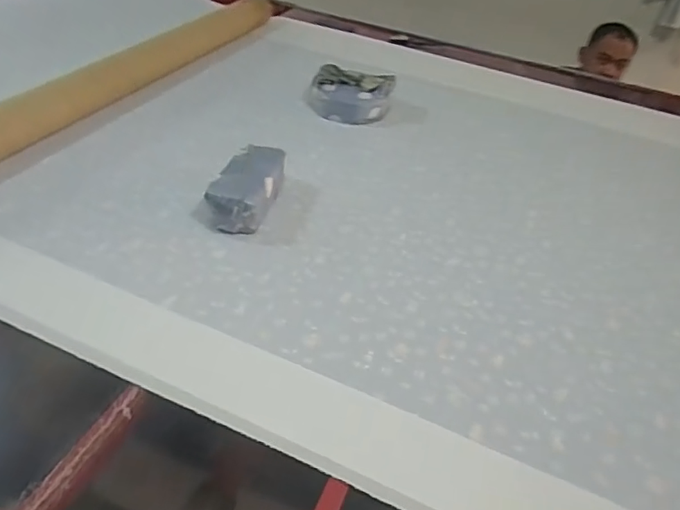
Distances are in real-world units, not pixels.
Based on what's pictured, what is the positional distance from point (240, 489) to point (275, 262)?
0.413 m

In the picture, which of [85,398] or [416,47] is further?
[416,47]

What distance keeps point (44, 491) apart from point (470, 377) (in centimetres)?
62.9

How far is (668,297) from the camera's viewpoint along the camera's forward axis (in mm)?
1056

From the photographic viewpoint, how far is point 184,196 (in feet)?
3.777

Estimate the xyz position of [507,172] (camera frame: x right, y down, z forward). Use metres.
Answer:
(0.458, -0.227, 1.421)

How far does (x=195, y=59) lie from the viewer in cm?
172.6

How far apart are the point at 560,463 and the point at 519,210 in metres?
0.681

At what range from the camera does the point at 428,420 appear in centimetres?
77.9

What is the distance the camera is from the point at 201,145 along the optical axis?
1323 mm

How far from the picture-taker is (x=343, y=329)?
2.960 ft

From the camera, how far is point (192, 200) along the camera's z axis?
1.143 metres

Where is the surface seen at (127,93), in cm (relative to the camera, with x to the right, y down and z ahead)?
(-59.8, -45.6, 145.6)

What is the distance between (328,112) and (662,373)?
3.385ft

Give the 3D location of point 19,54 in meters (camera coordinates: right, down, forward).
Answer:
(-1.119, -0.700, 1.801)

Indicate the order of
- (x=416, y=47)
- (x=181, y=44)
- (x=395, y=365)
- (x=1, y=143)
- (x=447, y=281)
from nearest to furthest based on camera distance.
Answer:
(x=395, y=365)
(x=447, y=281)
(x=1, y=143)
(x=181, y=44)
(x=416, y=47)

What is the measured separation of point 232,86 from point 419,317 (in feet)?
3.384

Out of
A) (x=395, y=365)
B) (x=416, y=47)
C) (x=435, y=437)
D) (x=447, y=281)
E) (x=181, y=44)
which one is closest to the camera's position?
(x=435, y=437)

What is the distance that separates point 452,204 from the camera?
1259 mm

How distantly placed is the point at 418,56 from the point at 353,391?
1.639m

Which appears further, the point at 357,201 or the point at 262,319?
the point at 357,201

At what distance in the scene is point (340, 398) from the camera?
817 millimetres

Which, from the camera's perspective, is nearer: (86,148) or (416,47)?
(86,148)
